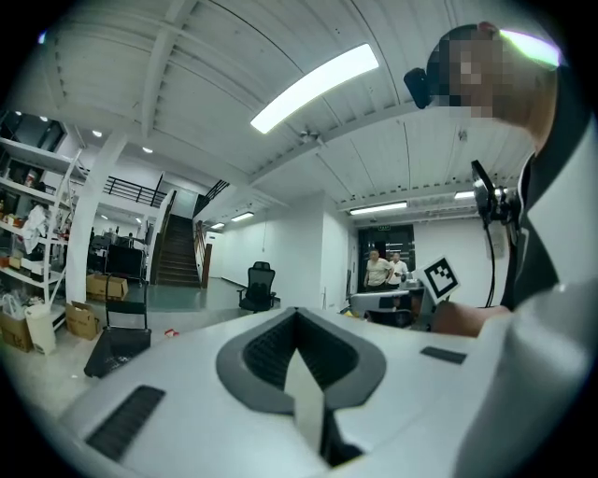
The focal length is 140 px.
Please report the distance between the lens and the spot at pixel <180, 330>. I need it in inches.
61.3 in.
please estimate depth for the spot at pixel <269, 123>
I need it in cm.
110.3 cm.
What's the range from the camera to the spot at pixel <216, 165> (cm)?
213.1 cm.
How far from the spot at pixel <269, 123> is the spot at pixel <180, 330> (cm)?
295.3 cm.
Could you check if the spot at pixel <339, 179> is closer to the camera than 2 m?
No.
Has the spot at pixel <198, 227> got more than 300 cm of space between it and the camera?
Yes.
